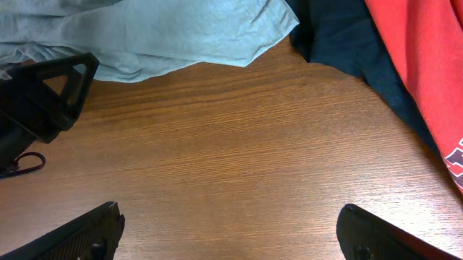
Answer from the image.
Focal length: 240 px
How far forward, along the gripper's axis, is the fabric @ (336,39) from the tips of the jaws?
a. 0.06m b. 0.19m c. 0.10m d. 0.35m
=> b. 0.19m
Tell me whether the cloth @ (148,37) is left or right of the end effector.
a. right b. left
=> b. left
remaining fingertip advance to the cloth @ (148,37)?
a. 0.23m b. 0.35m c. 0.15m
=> a. 0.23m
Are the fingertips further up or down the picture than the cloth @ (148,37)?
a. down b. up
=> a. down
